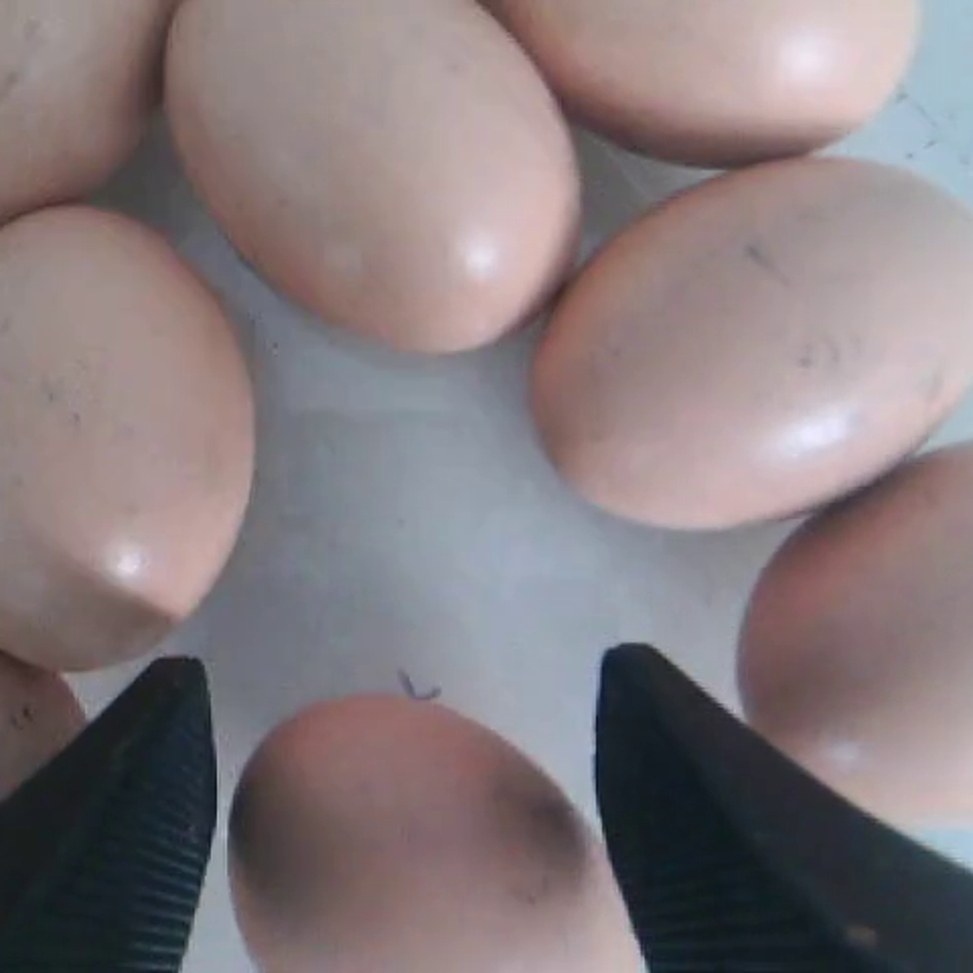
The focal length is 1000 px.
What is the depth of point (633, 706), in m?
0.103
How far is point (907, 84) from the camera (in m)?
0.153
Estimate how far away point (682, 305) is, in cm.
10.8
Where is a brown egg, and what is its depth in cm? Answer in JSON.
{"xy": [773, 335], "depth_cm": 10.6}
